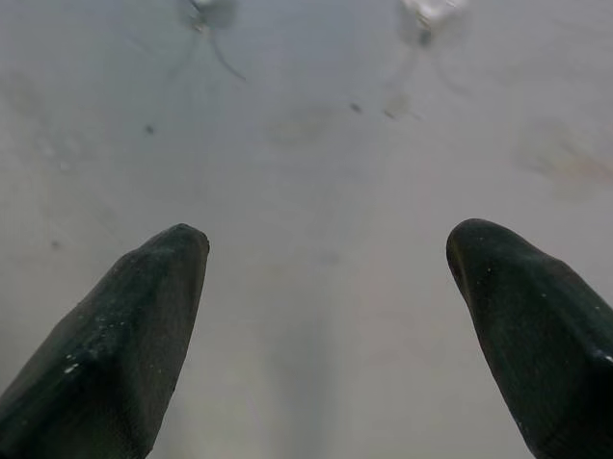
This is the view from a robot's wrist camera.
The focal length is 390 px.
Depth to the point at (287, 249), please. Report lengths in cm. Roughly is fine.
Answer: About 48 centimetres.
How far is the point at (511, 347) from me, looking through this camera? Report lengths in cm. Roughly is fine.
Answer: About 8 centimetres.
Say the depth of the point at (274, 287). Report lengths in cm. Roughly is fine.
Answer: About 50 centimetres.
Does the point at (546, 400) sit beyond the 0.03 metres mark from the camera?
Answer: Yep.
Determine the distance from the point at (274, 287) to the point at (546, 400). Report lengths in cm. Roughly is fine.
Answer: About 45 centimetres.
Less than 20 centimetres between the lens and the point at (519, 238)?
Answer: Yep.
